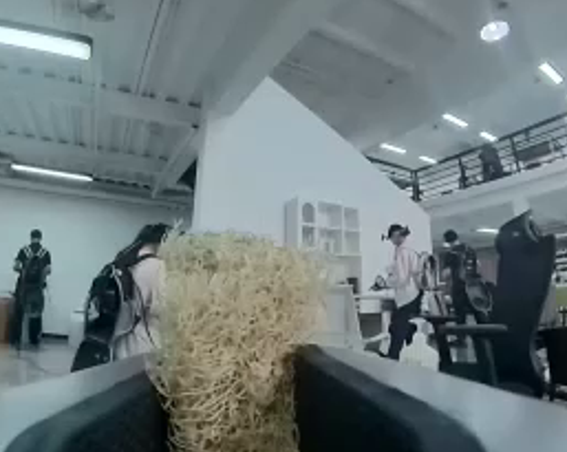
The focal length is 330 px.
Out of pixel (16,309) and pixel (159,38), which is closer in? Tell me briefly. pixel (159,38)
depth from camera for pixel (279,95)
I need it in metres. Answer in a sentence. The depth is 4.27 meters.
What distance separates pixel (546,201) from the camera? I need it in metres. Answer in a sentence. It's about 4.95 meters away.
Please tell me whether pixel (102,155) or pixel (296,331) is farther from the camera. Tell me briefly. Pixel (102,155), by depth.
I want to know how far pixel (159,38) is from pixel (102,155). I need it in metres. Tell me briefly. About 2.68 meters, straight-line.
